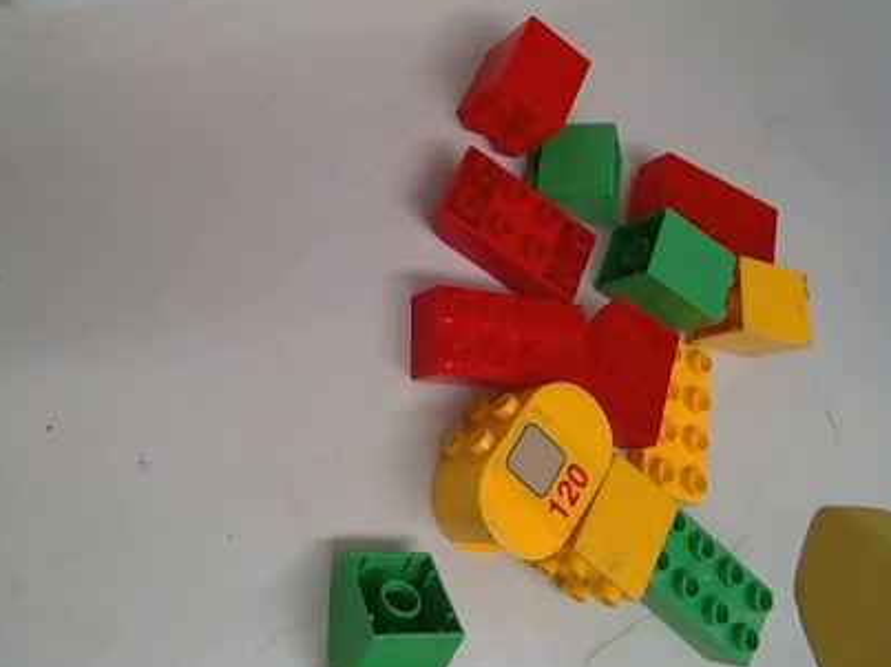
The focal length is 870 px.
<question>Along the image's horizontal axis, which side of the square green brick near [394, 626] do the jaws fall on?</question>
<answer>left</answer>
<question>Which way, right or left, must a person slide the red plastic brick near [520, 96] in this image to put it in line with the gripper?</question>
<answer>left</answer>
<question>Which way in the image, up or down, should the robot move the square green brick near [394, 626] to put it at the red plastic brick near [520, 96]?</question>
<answer>up</answer>
<question>With a forward move of 9.1 cm, do the fingertips end up beyond where they'd be level with the square green brick near [394, 626]? Yes or no?</question>
<answer>no</answer>
